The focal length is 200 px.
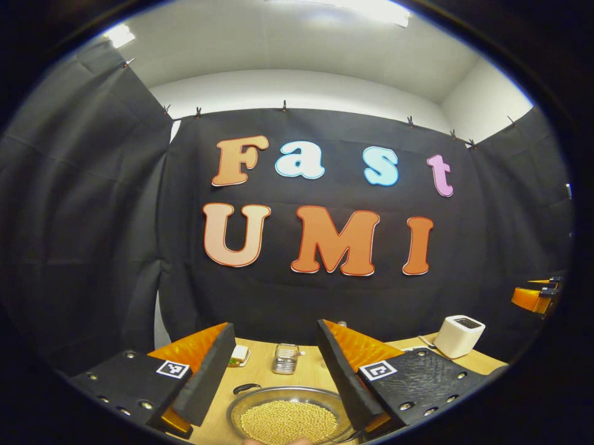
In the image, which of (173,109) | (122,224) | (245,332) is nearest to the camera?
(122,224)

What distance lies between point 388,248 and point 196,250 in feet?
2.851

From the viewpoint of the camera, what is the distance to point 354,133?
0.891 meters

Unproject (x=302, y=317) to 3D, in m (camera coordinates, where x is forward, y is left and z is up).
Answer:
(0.785, -0.037, -0.475)

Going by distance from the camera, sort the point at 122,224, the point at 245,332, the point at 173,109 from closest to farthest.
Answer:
the point at 122,224
the point at 245,332
the point at 173,109

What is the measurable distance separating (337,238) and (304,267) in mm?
197

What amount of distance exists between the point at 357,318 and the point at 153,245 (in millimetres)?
1041

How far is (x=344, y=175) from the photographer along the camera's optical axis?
0.859m

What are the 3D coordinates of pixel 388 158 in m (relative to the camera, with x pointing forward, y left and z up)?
(0.864, -0.464, 0.357)

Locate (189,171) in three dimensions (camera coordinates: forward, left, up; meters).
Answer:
(0.875, 0.545, 0.303)

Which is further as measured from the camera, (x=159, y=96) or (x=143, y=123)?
(x=159, y=96)

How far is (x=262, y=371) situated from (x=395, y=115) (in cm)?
153.1

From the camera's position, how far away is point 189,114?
954 mm

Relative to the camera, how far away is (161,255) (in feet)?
2.596

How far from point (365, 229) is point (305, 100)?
89.7 cm

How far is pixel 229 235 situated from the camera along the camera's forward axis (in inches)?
32.59

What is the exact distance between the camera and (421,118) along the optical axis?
0.919 m

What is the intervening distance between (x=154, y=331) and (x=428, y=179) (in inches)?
64.45

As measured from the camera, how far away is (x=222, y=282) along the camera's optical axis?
0.800 meters

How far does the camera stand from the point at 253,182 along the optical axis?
856mm

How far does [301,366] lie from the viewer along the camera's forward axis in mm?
505

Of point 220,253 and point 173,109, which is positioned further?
point 173,109

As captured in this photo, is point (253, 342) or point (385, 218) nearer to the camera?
point (253, 342)
